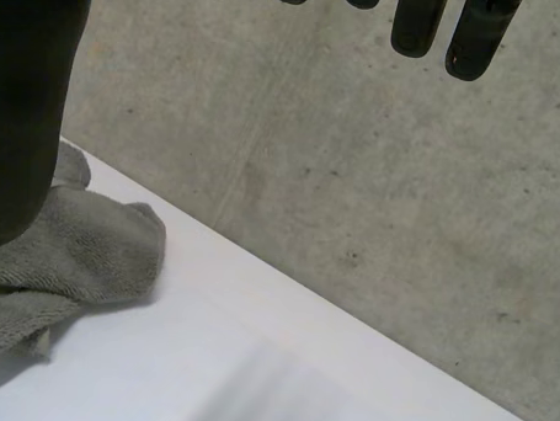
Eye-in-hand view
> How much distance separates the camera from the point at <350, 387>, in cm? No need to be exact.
54 centimeters from the camera.
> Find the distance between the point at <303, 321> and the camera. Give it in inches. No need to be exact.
Depth: 25 inches.
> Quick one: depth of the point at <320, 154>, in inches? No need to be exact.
It's roughly 27 inches from the lens.
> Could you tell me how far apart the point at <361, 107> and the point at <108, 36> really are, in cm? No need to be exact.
Best guess: 43 centimeters.
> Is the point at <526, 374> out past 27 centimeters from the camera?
Yes
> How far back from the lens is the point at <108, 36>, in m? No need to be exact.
0.76 meters.
